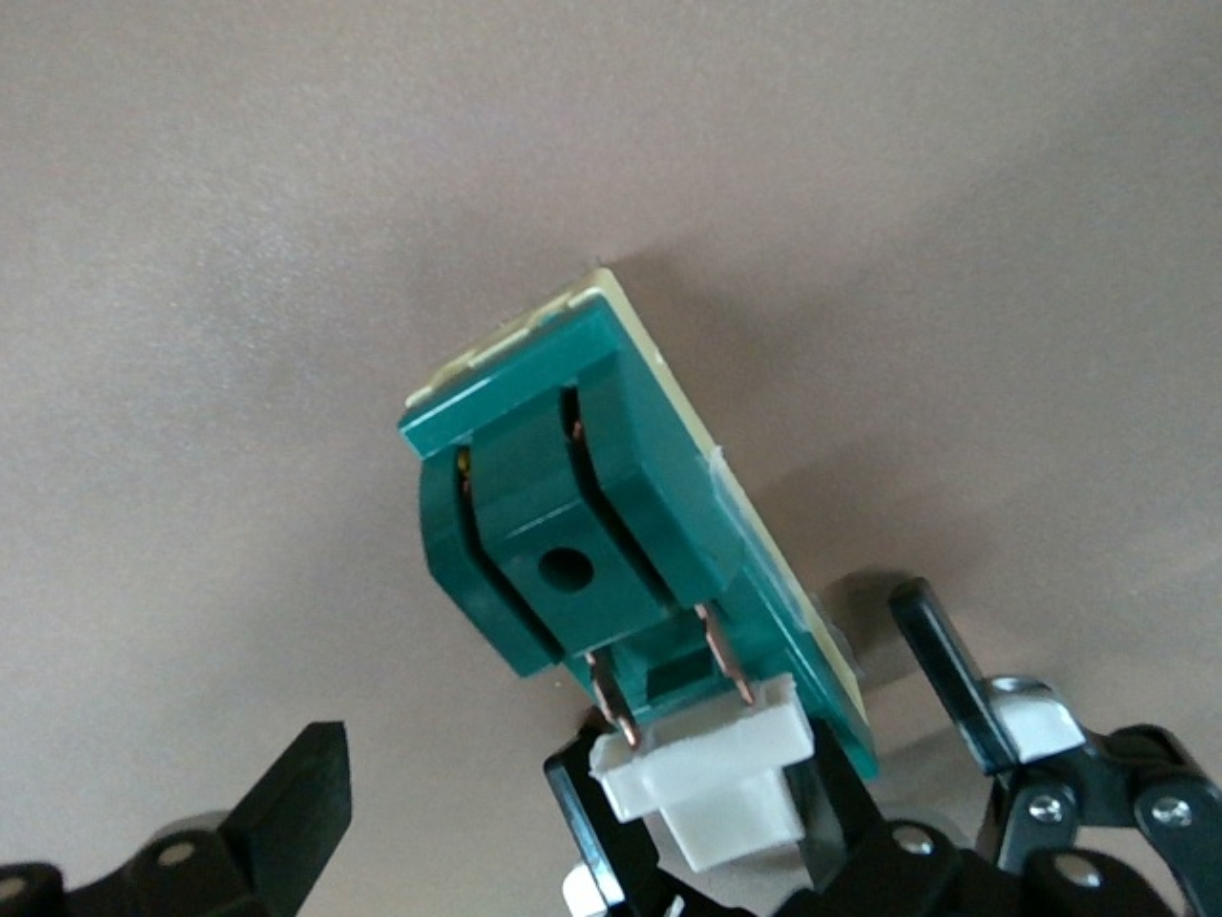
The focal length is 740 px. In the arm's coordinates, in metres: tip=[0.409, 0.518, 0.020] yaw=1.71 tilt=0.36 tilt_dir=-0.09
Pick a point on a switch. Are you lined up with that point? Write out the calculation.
Switch: pixel (575, 518)
Spot straight below the gripper: (578, 663)
Gap right in the image ≈ 0.007 m
Gap up in the image ≈ 0.070 m
Image right, in the arm's axes = (cos(yaw), sin(yaw)) = (cos(1.71), sin(1.71)) = (-0.139, 0.990)
Image up, in the arm's axes = (-sin(yaw), cos(yaw)) = (-0.990, -0.139)
Move = gap right × image right + gap up × image up = 0.007 × (-0.139, 0.990) + 0.070 × (-0.990, -0.139) = (-0.070, -0.003) m
Target = tip + move = (0.409, 0.518) + (-0.070, -0.003) = (0.339, 0.515) m
Length of the move = √((-0.070)² + (-0.003)²) = 0.070 m
Lined up (within 0.02 m)? 0.070 ≥ 0.02, so no
